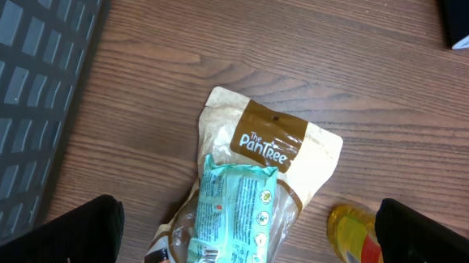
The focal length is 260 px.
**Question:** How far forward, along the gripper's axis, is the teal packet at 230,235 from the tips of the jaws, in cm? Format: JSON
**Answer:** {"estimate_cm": 10.1}

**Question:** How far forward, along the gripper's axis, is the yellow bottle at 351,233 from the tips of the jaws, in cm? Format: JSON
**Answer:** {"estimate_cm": 10.8}

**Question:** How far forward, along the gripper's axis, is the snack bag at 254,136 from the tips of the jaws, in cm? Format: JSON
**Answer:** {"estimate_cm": 16.4}

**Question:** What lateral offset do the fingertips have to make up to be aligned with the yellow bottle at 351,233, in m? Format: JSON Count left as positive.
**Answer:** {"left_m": -0.104}

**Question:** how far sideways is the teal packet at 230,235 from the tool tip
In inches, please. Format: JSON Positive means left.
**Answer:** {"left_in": 0.5}

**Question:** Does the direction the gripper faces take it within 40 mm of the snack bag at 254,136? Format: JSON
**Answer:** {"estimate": false}

